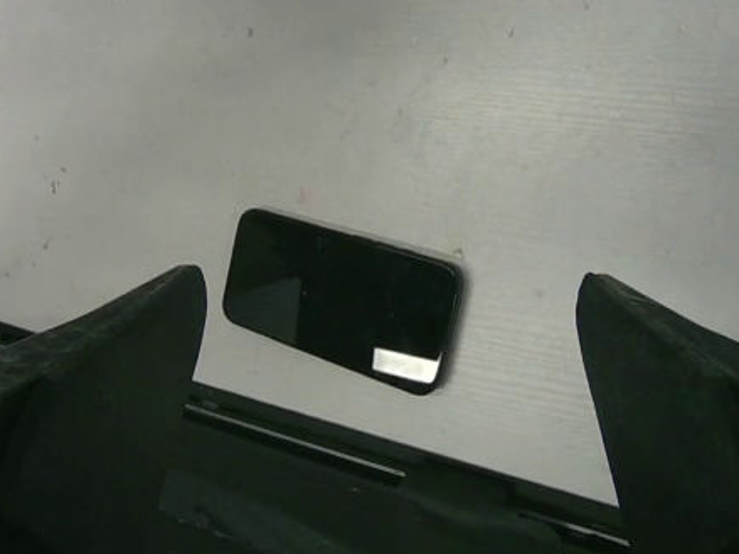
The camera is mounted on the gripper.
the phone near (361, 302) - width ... 71 mm
